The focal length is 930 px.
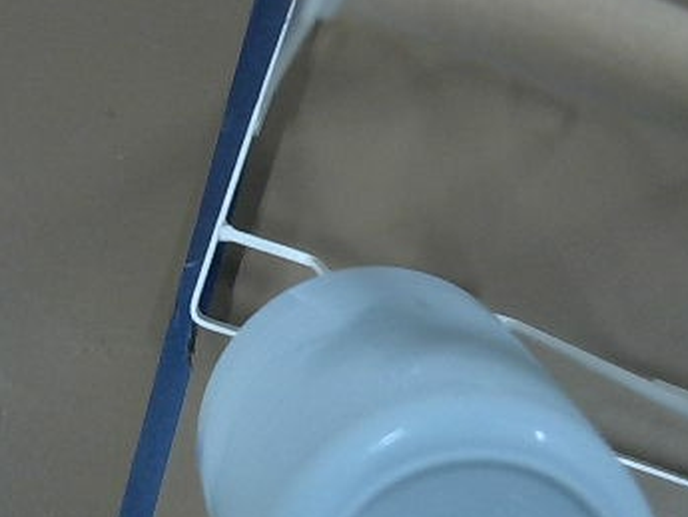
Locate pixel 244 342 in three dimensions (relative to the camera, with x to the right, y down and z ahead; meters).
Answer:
(-0.019, 0.016, 0.178)

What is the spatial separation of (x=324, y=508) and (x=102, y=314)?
0.163 meters

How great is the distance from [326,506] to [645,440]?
19.3 centimetres

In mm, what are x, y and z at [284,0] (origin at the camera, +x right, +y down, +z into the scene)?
(-17, -74, 269)

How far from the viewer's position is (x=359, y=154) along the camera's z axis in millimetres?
273

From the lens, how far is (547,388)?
0.437ft

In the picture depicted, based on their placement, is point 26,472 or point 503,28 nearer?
point 503,28

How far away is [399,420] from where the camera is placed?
0.121m

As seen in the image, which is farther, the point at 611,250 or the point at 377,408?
the point at 611,250

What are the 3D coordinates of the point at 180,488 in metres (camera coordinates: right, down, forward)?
(-0.048, 0.068, 0.272)

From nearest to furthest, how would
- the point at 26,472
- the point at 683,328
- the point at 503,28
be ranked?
the point at 503,28, the point at 26,472, the point at 683,328

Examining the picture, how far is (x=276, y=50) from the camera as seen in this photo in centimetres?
26.9

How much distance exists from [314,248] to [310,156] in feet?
0.088

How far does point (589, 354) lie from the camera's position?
0.284m

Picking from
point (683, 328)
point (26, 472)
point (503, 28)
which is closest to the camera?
point (503, 28)

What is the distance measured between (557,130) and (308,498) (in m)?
0.187

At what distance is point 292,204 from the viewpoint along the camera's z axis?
0.891ft

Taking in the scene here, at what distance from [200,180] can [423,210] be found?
0.066 m

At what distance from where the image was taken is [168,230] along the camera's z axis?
268mm

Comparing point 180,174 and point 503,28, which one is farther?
point 180,174

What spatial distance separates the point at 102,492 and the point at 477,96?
6.31 inches

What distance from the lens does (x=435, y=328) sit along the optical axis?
0.489 ft

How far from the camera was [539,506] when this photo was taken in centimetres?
12.2
